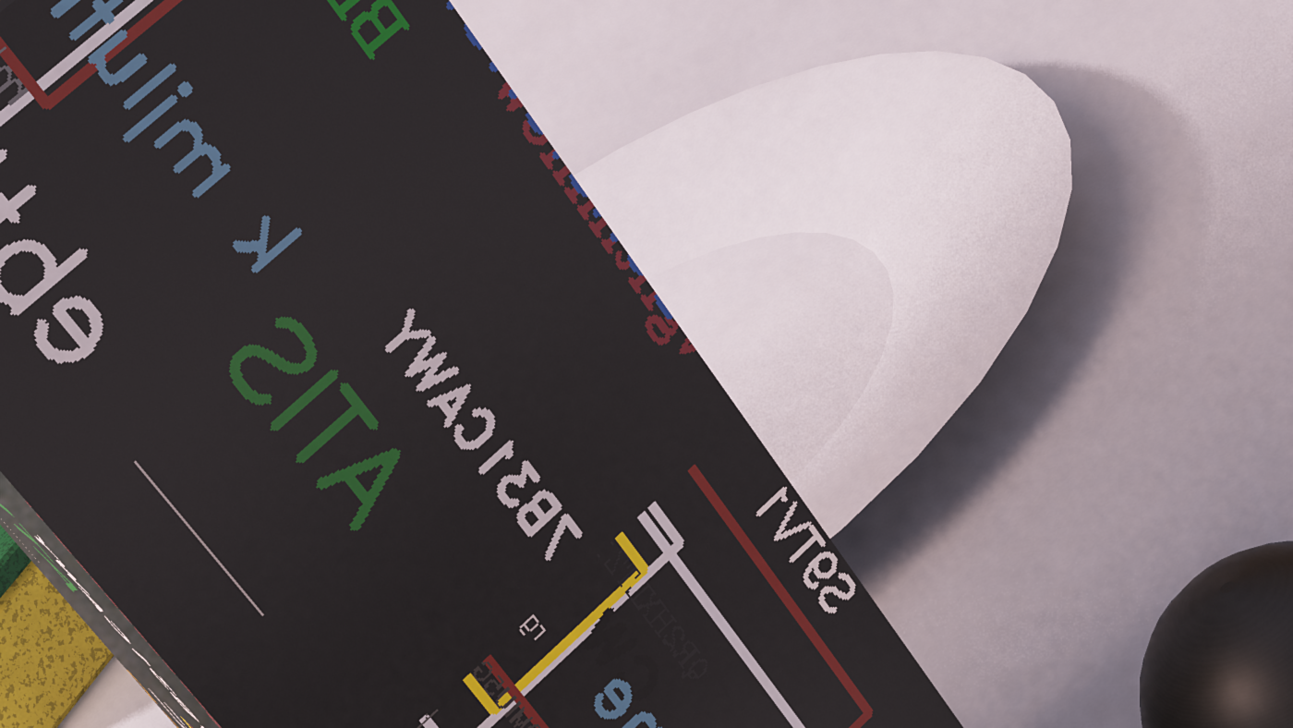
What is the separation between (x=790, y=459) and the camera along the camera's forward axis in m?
0.57

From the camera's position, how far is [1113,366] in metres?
0.54

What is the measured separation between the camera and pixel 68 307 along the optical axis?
317mm

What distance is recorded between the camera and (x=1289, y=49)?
1.951 feet

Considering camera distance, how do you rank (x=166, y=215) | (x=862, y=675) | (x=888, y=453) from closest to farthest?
(x=166, y=215) → (x=862, y=675) → (x=888, y=453)

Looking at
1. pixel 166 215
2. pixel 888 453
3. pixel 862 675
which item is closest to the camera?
pixel 166 215

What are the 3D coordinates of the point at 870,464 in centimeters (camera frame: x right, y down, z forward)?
(4.0, 1.8, 53.1)

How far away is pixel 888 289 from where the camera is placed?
602 millimetres

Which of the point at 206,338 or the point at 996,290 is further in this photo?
the point at 996,290

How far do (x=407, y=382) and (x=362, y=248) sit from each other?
0.02 m

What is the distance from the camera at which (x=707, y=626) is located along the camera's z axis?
360 millimetres

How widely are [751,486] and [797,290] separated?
267 millimetres

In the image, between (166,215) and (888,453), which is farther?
(888,453)

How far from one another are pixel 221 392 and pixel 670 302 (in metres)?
0.33

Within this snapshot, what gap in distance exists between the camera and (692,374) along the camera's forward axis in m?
0.35

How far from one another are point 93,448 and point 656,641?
0.07 m

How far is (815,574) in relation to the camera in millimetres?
366

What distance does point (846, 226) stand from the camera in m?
0.63

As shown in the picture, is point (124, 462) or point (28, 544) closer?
point (124, 462)

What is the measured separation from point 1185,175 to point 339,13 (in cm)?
29.0

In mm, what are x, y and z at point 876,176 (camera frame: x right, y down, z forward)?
(49, -40, 633)

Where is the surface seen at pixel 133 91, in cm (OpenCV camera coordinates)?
(-5.5, -2.9, 31.6)

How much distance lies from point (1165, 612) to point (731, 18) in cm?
39.6
